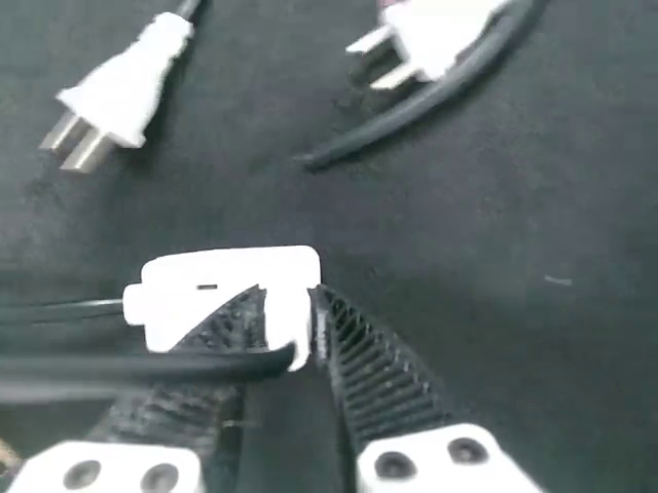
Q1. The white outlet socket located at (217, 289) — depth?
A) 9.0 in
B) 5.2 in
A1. B

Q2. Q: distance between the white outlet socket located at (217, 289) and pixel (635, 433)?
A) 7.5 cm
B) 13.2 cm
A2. B

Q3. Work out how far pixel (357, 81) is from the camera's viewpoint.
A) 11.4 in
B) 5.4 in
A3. B

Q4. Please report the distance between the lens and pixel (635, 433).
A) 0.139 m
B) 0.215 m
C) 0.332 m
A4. A

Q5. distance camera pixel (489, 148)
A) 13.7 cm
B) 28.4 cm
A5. A

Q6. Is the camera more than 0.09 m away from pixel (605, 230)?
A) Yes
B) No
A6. A

